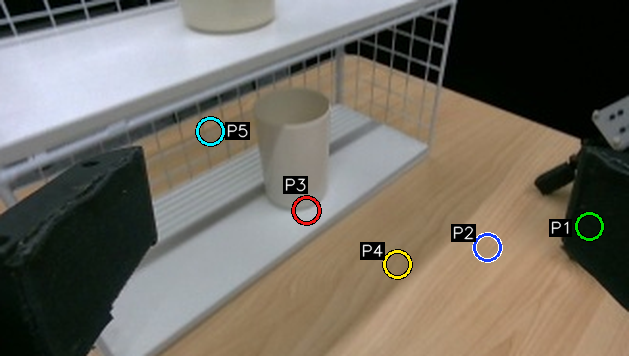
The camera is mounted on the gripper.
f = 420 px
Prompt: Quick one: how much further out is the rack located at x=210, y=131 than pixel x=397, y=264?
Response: 17.6 cm

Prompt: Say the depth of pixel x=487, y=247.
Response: 40.4 cm

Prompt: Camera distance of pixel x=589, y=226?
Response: 8.1 cm

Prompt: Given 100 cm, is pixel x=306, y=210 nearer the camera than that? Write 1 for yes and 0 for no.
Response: 1

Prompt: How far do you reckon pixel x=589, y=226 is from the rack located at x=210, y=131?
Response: 52.7 cm

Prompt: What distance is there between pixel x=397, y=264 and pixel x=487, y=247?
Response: 9.5 cm

